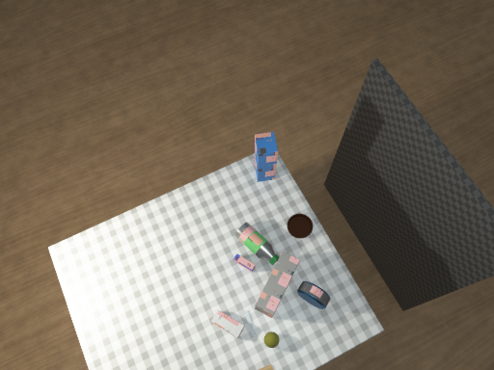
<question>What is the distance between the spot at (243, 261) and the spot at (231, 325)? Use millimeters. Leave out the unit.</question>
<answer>169</answer>
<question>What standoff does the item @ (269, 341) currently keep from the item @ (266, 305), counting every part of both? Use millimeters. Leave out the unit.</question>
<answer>35</answer>
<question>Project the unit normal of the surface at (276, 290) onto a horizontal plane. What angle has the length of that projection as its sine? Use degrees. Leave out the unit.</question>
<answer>0</answer>
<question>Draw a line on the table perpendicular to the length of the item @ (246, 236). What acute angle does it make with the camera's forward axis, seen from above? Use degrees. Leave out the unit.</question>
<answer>44</answer>
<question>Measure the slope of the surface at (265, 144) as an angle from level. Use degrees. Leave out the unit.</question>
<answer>0</answer>
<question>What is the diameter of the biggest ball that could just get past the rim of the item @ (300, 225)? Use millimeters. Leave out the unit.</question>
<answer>69</answer>
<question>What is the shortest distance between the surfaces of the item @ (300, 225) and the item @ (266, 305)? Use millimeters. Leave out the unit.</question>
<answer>69</answer>
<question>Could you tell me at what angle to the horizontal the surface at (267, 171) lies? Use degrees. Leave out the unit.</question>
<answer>90</answer>
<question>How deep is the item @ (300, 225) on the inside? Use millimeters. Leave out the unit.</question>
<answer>12</answer>
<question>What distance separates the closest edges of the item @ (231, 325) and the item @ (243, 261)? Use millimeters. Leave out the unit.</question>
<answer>135</answer>
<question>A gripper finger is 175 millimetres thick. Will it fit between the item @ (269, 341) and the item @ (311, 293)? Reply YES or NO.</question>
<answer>NO</answer>
